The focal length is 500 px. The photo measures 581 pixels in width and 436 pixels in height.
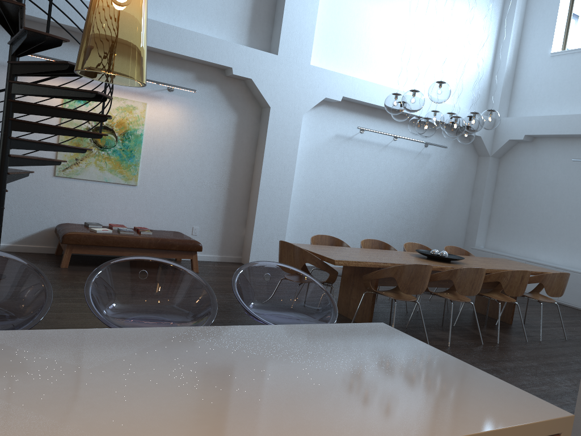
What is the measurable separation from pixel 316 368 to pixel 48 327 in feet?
10.5

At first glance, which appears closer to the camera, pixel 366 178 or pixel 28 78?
pixel 28 78

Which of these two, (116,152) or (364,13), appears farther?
(364,13)

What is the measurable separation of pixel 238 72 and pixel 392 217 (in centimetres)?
418

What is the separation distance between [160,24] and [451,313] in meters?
5.31

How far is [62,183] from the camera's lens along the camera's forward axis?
6.85m

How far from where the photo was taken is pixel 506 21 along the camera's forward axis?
34.2ft

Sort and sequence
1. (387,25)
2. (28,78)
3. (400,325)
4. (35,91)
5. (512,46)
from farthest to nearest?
(512,46)
(387,25)
(28,78)
(400,325)
(35,91)

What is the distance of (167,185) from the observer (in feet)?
24.8

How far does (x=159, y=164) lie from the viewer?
294 inches

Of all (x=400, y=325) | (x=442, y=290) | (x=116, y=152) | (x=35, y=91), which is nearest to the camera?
(x=35, y=91)

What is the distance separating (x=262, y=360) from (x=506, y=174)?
33.0 ft

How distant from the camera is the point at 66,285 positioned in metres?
5.37

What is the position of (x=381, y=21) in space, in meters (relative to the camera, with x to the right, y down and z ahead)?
(1.64, -3.54, 9.06)

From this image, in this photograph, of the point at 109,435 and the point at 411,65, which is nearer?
the point at 109,435

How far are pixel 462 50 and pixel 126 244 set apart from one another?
761 centimetres

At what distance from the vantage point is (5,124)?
5.14m

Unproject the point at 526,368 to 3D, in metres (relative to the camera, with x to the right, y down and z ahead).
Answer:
(2.25, 1.43, 4.80)

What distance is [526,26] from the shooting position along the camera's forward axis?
10.4m

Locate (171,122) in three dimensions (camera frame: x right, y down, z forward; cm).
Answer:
(-176, -142, 747)

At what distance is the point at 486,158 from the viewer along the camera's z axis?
1057cm

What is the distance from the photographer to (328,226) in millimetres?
9097

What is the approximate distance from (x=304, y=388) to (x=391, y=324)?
14.7 feet
